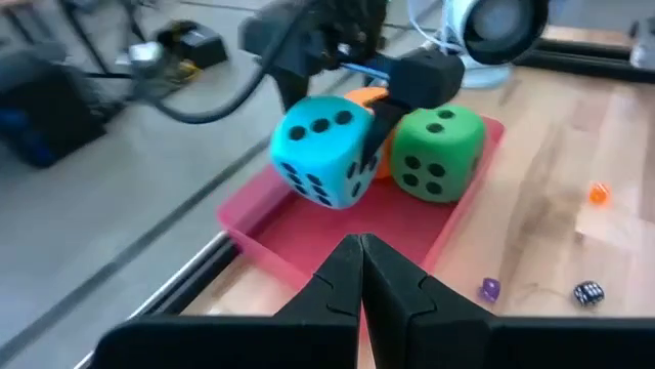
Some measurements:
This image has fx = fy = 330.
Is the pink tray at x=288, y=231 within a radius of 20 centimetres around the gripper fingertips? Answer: Nope
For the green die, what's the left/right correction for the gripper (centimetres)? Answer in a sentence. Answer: In the left-right direction, the green die is displaced from the claw by 9.6 centimetres to the right.
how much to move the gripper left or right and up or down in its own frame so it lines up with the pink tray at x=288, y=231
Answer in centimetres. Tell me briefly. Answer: It's 5.7 centimetres to the left and 11.2 centimetres down.
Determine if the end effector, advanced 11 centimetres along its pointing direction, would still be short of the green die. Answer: Yep
